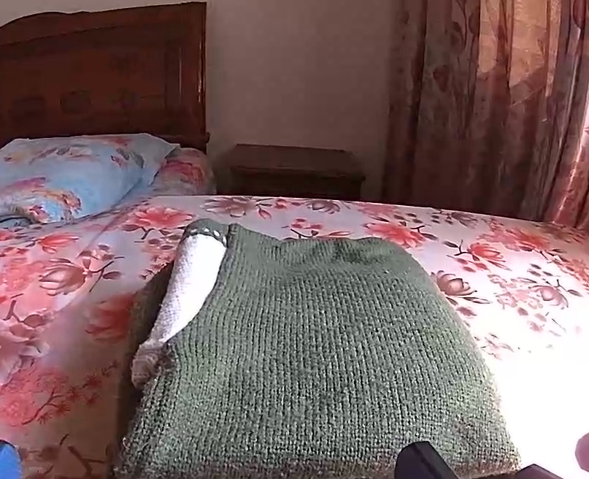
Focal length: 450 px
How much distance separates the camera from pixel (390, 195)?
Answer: 172.8 cm
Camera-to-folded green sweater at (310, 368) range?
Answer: 21.7 cm
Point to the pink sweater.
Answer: There isn't a pink sweater in this view.
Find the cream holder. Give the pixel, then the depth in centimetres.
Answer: I don't see a cream holder.
